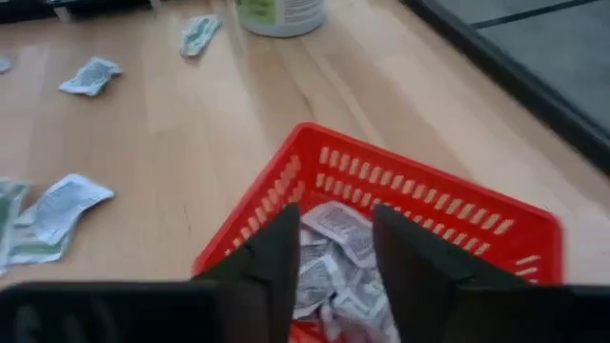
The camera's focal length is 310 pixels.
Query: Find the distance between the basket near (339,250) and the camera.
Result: around 8.1 in
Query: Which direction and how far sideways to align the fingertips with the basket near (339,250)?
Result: right by 0.6 in
